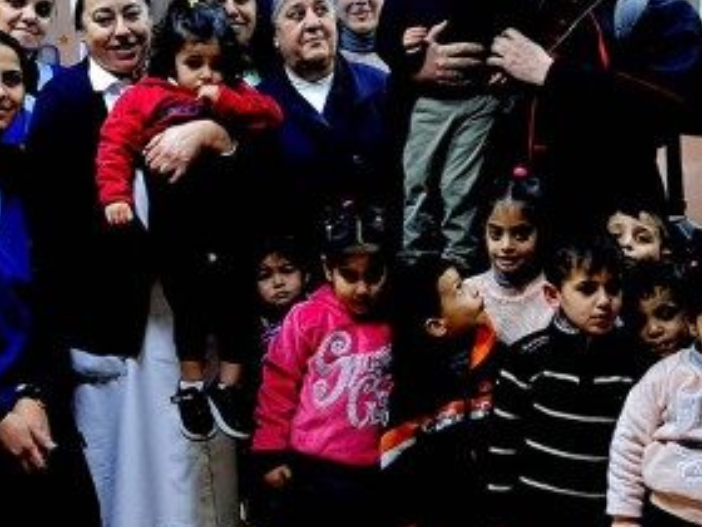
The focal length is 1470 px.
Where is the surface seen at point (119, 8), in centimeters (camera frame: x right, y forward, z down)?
(-56, 354, -61)

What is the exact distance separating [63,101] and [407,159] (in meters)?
0.82

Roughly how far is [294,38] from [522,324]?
3.23 ft

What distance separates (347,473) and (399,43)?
100 cm

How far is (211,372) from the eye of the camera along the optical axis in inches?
139

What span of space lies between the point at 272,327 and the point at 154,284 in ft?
1.14

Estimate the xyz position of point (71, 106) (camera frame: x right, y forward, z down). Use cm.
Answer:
(-64, 339, -36)

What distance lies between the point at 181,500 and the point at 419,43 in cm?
121

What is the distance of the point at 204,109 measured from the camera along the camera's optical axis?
332 cm

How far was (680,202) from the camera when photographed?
3583mm

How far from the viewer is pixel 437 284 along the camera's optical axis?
337cm

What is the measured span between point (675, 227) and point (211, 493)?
1.25 metres

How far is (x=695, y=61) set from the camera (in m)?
3.20

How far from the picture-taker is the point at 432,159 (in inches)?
137

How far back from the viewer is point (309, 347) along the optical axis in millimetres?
3346

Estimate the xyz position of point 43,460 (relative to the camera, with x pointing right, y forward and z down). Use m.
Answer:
(-0.65, 3.07, 0.42)

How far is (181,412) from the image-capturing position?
11.2ft

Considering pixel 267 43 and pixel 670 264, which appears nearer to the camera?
pixel 670 264

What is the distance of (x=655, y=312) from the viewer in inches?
121
